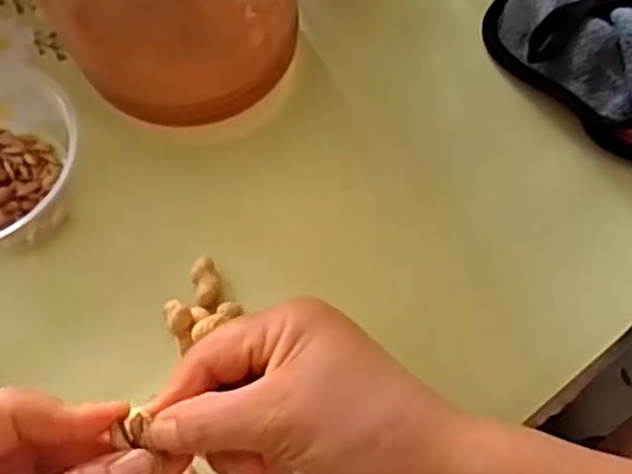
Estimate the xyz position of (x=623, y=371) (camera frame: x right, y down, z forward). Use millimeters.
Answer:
(345, 150, 830)

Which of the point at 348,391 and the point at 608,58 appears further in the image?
the point at 608,58

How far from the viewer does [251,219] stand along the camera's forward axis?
17.15 inches

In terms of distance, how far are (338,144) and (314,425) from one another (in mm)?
202

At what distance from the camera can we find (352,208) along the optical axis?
1.396ft

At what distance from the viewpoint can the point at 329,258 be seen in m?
0.420

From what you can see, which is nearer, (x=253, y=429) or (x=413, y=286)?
(x=253, y=429)

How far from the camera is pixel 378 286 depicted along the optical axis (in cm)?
40.7

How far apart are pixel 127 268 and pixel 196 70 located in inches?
4.35

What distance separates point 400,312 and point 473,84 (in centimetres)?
14.0

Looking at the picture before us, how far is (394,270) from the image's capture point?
407 millimetres

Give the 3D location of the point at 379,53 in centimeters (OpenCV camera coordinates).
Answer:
(3.8, -10.7, 46.4)

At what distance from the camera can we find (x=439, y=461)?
0.274m

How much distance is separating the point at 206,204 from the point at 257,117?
0.060 meters

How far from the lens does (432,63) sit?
17.87 inches

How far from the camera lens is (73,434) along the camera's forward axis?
30.2 centimetres

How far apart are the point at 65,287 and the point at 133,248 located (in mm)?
40

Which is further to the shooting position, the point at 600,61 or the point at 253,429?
the point at 600,61

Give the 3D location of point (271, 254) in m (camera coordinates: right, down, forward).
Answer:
(-0.024, 0.010, 0.428)

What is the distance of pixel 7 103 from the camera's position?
47.3 centimetres

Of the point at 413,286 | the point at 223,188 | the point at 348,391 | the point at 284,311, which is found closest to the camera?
the point at 348,391

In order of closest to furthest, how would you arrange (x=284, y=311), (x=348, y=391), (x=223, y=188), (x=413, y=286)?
1. (x=348, y=391)
2. (x=284, y=311)
3. (x=413, y=286)
4. (x=223, y=188)

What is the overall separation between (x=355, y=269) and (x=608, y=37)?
18.7 cm
